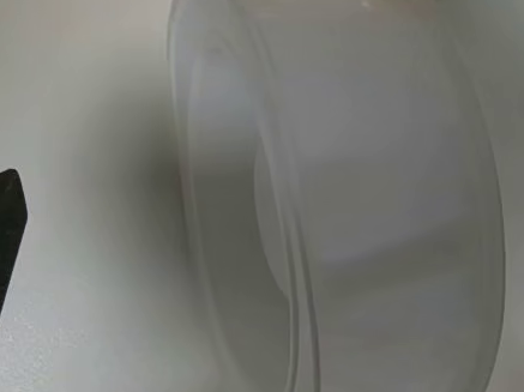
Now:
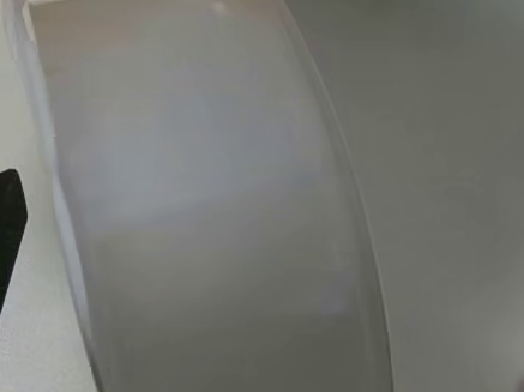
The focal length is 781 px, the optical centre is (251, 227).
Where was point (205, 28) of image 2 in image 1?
[363, 17]
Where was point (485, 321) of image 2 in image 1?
[522, 296]
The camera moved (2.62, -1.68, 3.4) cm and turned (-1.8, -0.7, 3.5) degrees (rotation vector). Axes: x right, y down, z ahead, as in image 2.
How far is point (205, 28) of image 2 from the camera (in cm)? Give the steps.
Same point in image 1: (363, 17)
Lens distortion: small
Corrected for the turn = (363, 17) rotated by (1.8, 0.7, -3.5) degrees = (360, -17)
Parallax in x = 360 − 205 = 155 px
Pixels from centre = 360 − 251 = 109 px
Depth = (focal length × move right − pixels from centre × move ahead) ÷ parallax = (781 × 2.62 − 109 × 3.4) ÷ 155 = (2046.22 − 370.6) ÷ 155 = 1675.62 ÷ 155 = 10.8 cm
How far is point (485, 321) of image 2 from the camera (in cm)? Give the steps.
Same point in image 1: (522, 296)
Lens distortion: small
Corrected for the turn = (522, 296) rotated by (1.8, 0.7, -3.5) degrees = (535, 255)
Parallax in y = 255 − 321 = -66 px
Pixels from centre = 255 − 227 = 28 px
Depth = (focal length × move down − pixels from centre × move ahead) ÷ parallax = (781 × (-1.68) − 28 × 3.4) ÷ (-66) = (-1312.08 − 95.2) ÷ (-66) = -1407.28 ÷ (-66) = 21.3 cm
